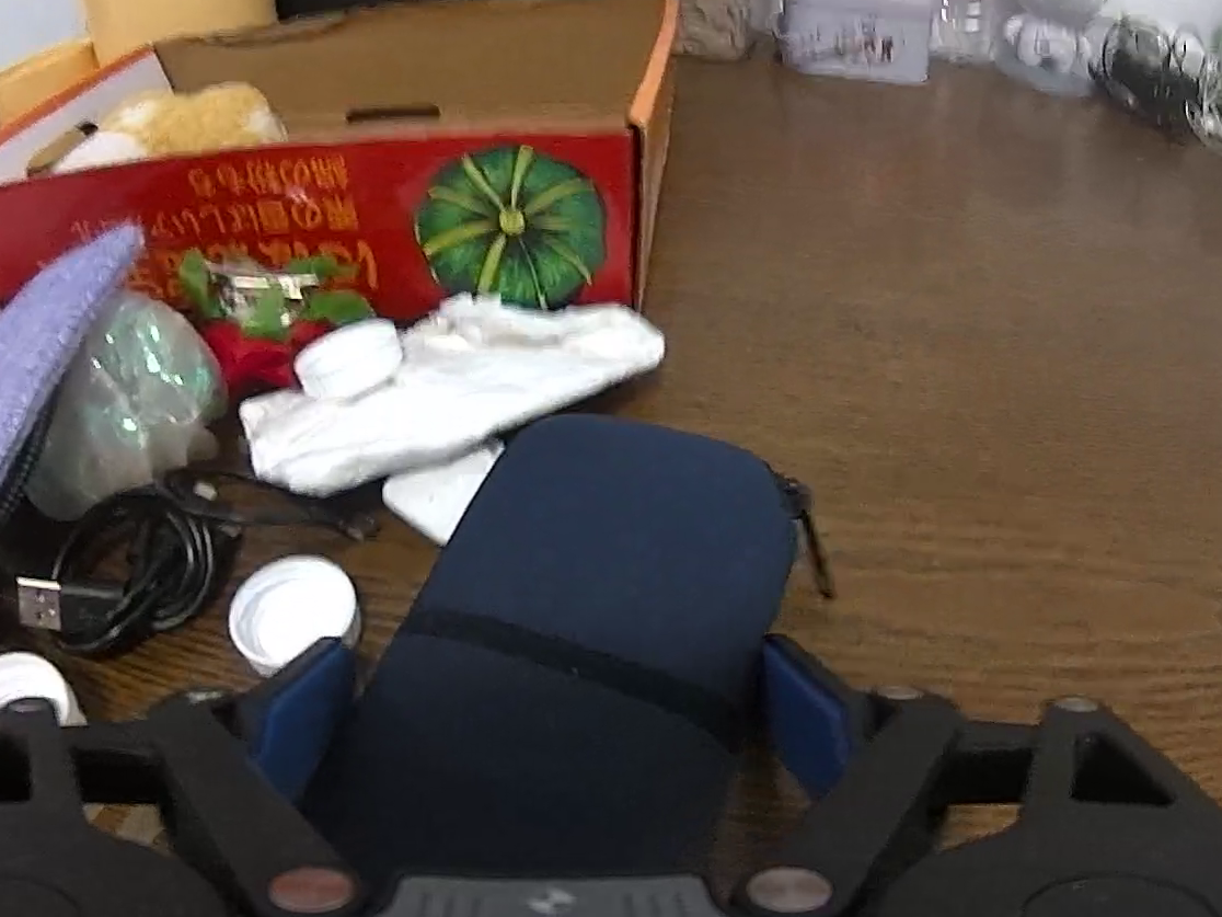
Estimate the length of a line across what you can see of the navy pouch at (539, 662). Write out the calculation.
Real size: about 6.1 cm
Edge pixels: (406, 618), (743, 729)
Size in the image = sqrt((743 - 406)^2 + (729 - 618)^2) = 355 px
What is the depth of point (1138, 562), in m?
0.179
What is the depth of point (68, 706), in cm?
15.0
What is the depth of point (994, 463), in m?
0.211
